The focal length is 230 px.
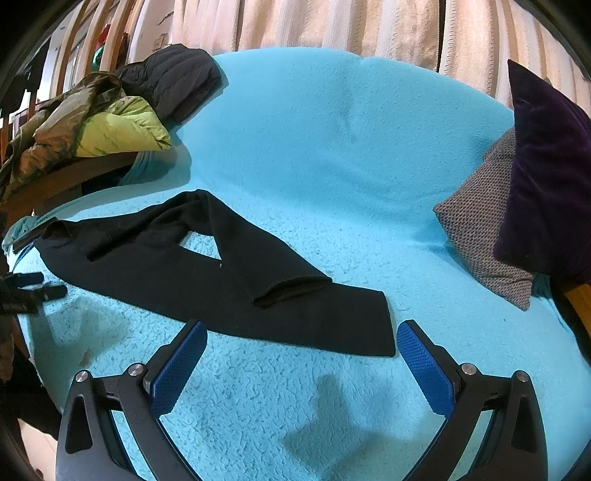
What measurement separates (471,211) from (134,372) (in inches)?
22.23

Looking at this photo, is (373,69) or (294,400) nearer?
(294,400)

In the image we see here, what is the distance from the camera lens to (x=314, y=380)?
192 mm

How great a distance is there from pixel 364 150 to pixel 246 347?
0.526 meters

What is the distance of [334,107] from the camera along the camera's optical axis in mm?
508

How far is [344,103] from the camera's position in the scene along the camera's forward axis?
1.646 ft

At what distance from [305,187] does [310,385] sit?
500 millimetres

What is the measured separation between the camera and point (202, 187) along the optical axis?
65.2 centimetres

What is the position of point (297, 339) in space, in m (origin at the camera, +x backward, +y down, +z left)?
(-0.212, 0.083, 0.004)

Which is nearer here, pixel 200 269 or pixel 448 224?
pixel 200 269

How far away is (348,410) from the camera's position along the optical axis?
0.547 feet

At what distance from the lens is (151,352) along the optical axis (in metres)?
0.161

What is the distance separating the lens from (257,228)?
358mm

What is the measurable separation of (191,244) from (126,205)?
0.331 metres

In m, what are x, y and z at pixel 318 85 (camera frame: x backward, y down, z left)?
(-0.496, -0.460, -0.046)

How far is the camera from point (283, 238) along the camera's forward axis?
0.424 metres

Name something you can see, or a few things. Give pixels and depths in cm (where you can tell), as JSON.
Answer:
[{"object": "dark purple cushion", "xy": [546, 170]}, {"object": "pants", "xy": [192, 273], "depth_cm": 25.9}, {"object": "grey knit cushion", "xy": [484, 221], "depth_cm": 37.8}]

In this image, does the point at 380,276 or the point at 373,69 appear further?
the point at 373,69
